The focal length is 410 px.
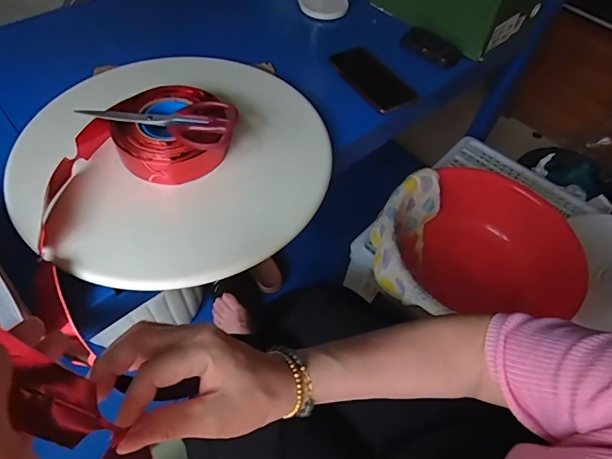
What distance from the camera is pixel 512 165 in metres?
0.927

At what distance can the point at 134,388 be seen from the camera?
240 mm

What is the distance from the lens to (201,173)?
51.1 centimetres

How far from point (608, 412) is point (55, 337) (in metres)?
0.461

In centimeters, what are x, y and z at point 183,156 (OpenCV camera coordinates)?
(-14.7, -8.7, 49.1)

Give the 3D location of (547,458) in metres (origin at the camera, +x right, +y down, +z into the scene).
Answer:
(0.159, 0.151, 0.269)

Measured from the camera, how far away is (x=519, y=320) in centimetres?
33.7

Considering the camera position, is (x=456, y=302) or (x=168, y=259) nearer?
(x=168, y=259)

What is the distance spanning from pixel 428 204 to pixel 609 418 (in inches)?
21.19

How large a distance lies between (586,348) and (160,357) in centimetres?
27.8

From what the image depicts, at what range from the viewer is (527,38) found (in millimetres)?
837

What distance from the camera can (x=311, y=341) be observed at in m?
0.538

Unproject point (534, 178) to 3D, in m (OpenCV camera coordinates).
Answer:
(0.507, -0.114, 0.905)

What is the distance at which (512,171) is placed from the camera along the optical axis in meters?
0.915

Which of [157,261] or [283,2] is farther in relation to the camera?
[283,2]

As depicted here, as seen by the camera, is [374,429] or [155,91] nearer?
[374,429]

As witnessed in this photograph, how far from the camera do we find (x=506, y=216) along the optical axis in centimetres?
75.4

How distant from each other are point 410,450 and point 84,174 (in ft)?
1.666

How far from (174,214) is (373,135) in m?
0.413

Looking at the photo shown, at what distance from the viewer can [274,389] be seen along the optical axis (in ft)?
0.889

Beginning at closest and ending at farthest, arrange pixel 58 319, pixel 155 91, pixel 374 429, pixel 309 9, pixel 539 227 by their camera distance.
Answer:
pixel 58 319 → pixel 374 429 → pixel 155 91 → pixel 539 227 → pixel 309 9

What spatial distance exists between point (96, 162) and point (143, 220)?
11.9cm

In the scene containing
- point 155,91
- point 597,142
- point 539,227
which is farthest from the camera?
point 597,142
